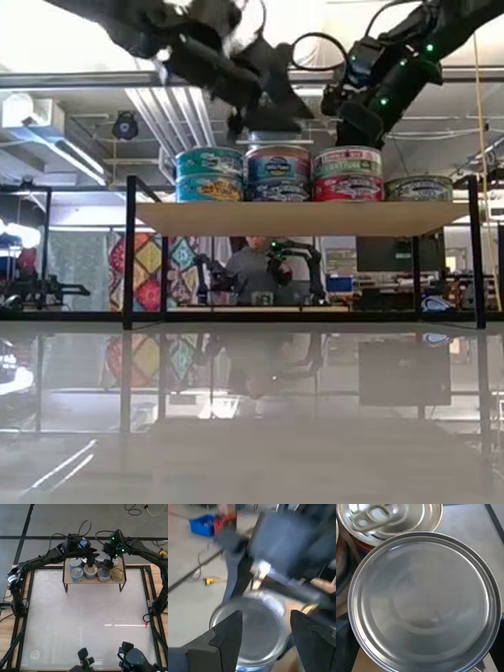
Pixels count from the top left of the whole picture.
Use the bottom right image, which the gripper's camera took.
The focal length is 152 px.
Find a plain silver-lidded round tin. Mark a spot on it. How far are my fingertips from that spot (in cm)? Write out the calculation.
Where the fingertips would meet: pixel (425, 614), depth ≈ 10.9 cm
Plain silver-lidded round tin: pixel (424, 599), depth ≈ 8.3 cm
Ahead = object depth - fingertip depth = 8.3 - 10.9 = -2.6 cm
Right of the fingertips ≈ -0.3 cm
Down from the fingertips ≈ -1.3 cm
Total distance = √(ahead² + right² + down²) = √((-2.6)² + (-0.3)² + (-1.3)²) = 2.9 cm
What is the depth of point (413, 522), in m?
0.125
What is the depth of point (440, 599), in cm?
8.3
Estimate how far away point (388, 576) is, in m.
0.084
